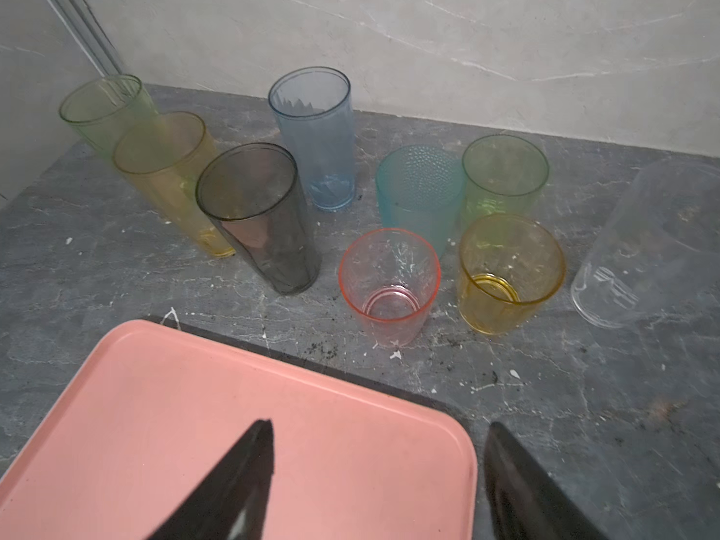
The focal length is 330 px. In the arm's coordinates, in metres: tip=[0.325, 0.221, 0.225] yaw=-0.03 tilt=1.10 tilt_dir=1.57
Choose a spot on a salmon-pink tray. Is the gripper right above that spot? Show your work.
Salmon-pink tray: at (163, 397)
Spot straight below the gripper: (389, 478)
Gap right in the image ≈ -0.214 m
Gap up in the image ≈ 0.063 m
Image right, in the arm's axes = (cos(yaw), sin(yaw)) = (cos(-0.03), sin(-0.03)) = (1.000, -0.030)
Image up, in the arm's axes = (-sin(yaw), cos(yaw)) = (0.030, 1.000)
Move = gap right · image right + gap up · image up = -0.214 · (1.000, -0.030) + 0.063 · (0.030, 1.000) = (-0.212, 0.069) m
New position = tip + move = (0.325, 0.221) + (-0.212, 0.069) = (0.113, 0.290) m
Length of the move = √((-0.212)² + 0.069²) = 0.223 m
Lined up (within 0.02 m)? 0.223 ≥ 0.02, so no
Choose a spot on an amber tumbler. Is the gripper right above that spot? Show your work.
Amber tumbler: at (163, 154)
Spot straight below the gripper: (389, 478)
Gap right in the image ≈ -0.221 m
Gap up in the image ≈ 0.256 m
Image right, in the arm's axes = (cos(yaw), sin(yaw)) = (cos(-0.03), sin(-0.03)) = (1.000, -0.030)
Image up, in the arm's axes = (-sin(yaw), cos(yaw)) = (0.030, 1.000)
Move = gap right · image right + gap up · image up = -0.221 · (1.000, -0.030) + 0.256 · (0.030, 1.000) = (-0.213, 0.263) m
New position = tip + move = (0.325, 0.221) + (-0.213, 0.263) = (0.112, 0.484) m
Length of the move = √((-0.213)² + 0.263²) = 0.338 m
Lined up (within 0.02 m)? 0.338 ≥ 0.02, so no
